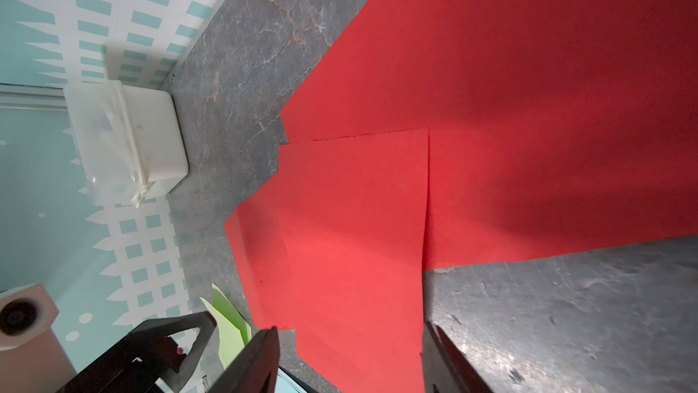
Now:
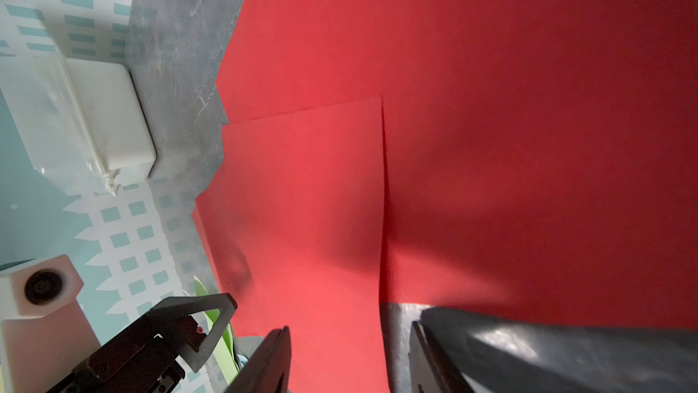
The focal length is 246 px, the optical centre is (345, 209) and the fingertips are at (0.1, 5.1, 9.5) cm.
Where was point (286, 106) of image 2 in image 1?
[348, 132]
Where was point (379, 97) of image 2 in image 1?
[427, 129]
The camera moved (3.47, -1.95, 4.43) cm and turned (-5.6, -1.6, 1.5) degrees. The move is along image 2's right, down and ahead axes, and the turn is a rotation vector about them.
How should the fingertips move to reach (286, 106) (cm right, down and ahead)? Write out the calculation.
In image 1: (348, 132)
Lens distortion: small
With the camera's turn undone = (348, 132) rotated by (5.6, 1.6, -1.5) degrees = (353, 104)
Disparity in x = 353 - 286 = 67 px
Pixels from centre = 353 - 345 = 8 px
Depth = (focal length · move right - pixels from centre · move ahead) / disparity = (246 · 3.47 - 8 · 4.43) / 67 = (853.62 - 35.44) / 67 = 818.18 / 67 = 12.2 cm
Right of the camera ≈ -2.9 cm
Down from the camera ≈ -4.8 cm
From the fingertips = (right, down, depth) - fingertips = (-2.9, -4.8, 12.2) - (0.1, 5.1, 9.5) = (-3.0, -9.9, 2.7) cm
Between the fingers? no
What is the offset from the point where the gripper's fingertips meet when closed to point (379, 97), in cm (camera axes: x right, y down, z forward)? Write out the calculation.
In image 1: (427, 129)
Lens distortion: small
With the camera's turn undone = (427, 129) rotated by (5.6, 1.6, -1.5) degrees = (435, 98)
Disparity in x = 435 - 379 = 56 px
Pixels from centre = 435 - 345 = 90 px
Depth = (focal length · move right - pixels from centre · move ahead) / disparity = (246 · 3.47 - 90 · 4.43) / 56 = (853.62 - 398.7) / 56 = 454.92 / 56 = 8.1 cm
Right of the camera ≈ 1.1 cm
Down from the camera ≈ -3.4 cm
From the fingertips = (right, down, depth) - fingertips = (1.1, -3.4, 8.1) - (0.1, 5.1, 9.5) = (1.0, -8.5, -1.4) cm
Between the fingers? no
